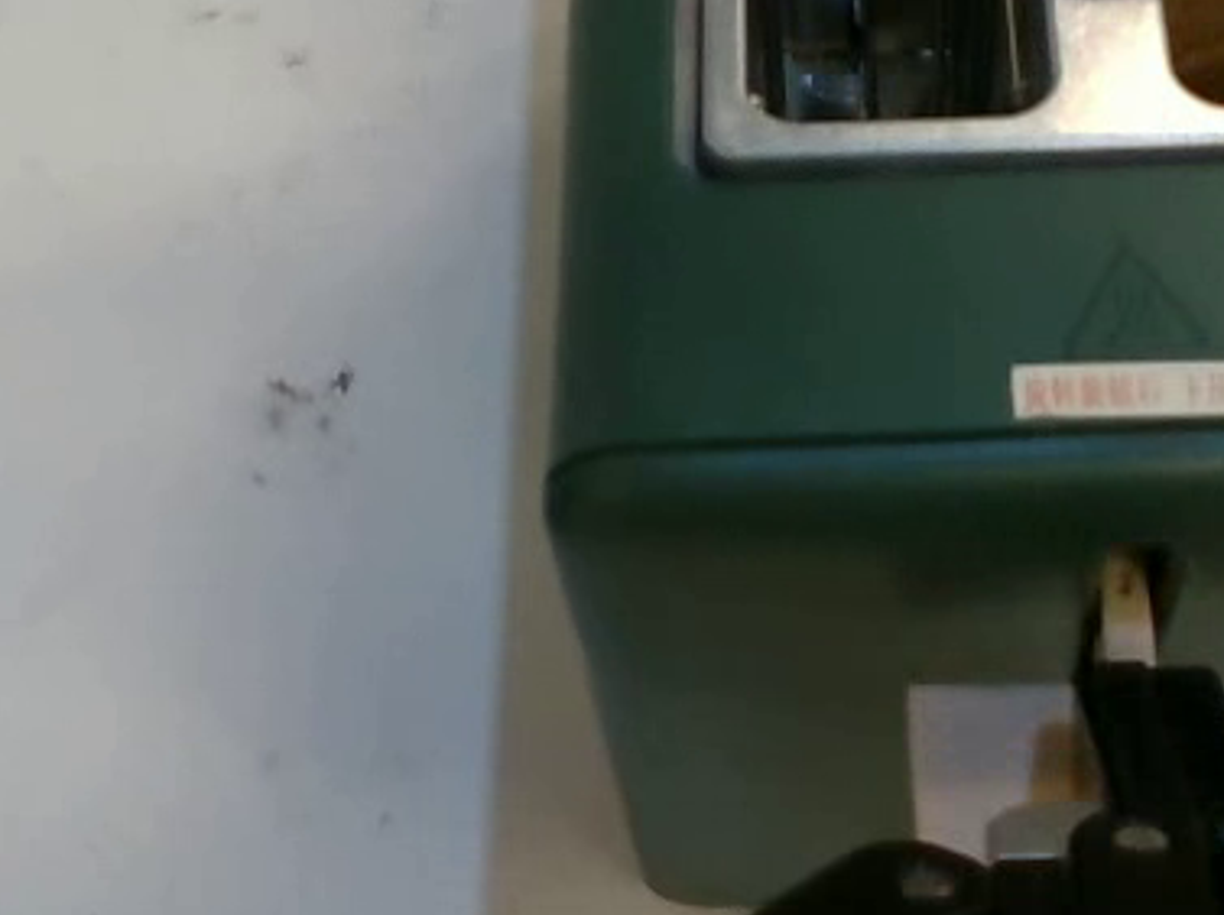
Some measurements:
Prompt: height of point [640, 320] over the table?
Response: Its height is 16.3 cm.

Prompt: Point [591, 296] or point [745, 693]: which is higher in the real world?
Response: Point [591, 296] is higher.

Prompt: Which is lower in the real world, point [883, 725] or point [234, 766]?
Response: Point [234, 766] is lower.

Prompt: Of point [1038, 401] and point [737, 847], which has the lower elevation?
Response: It's point [737, 847].

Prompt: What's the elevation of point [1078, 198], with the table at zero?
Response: It's 16.5 cm up.

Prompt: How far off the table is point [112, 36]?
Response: It's 0.0 cm up.

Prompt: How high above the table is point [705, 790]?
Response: It's 7.2 cm up.

